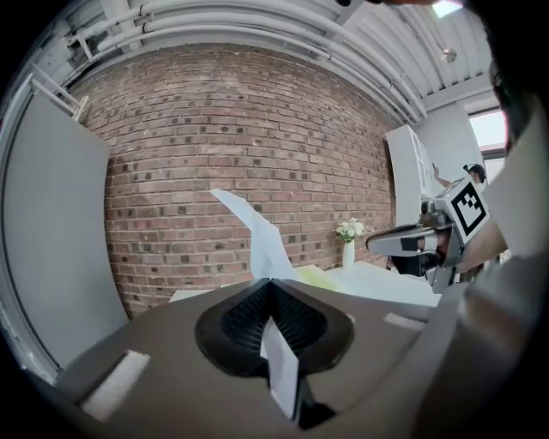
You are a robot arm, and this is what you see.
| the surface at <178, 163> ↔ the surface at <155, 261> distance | 49.6 cm |
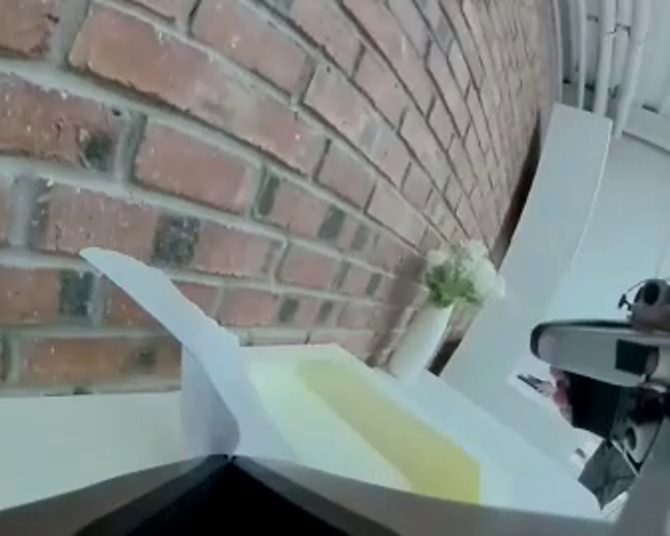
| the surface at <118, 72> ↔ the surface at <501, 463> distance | 75.1 cm |
